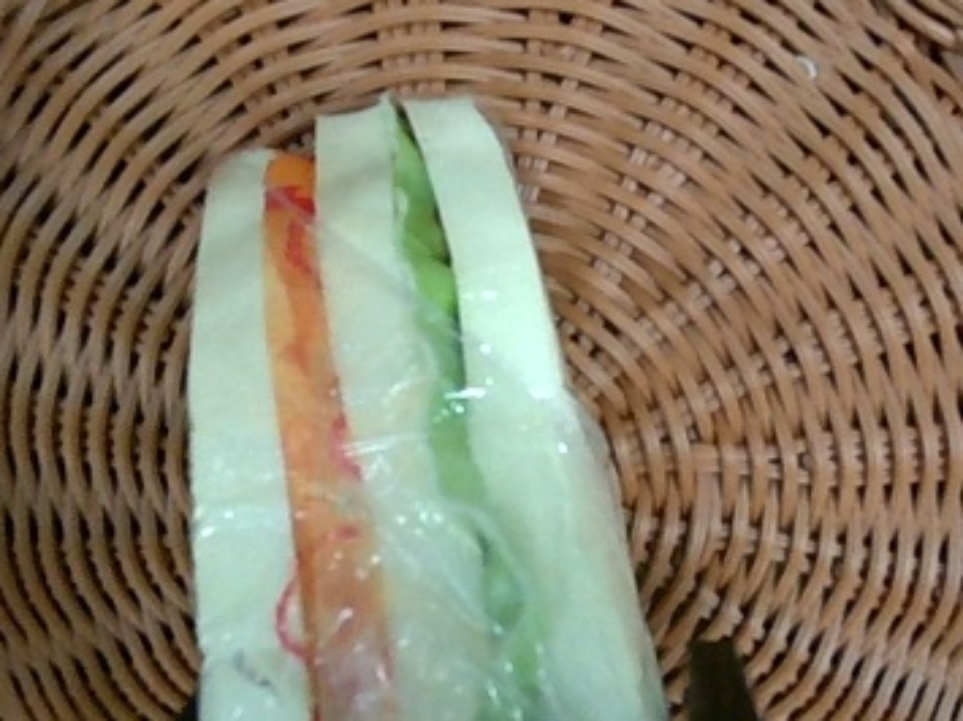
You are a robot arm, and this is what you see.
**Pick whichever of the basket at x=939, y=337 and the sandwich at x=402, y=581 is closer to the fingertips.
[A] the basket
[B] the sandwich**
B

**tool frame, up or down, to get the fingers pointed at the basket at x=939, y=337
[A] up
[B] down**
A

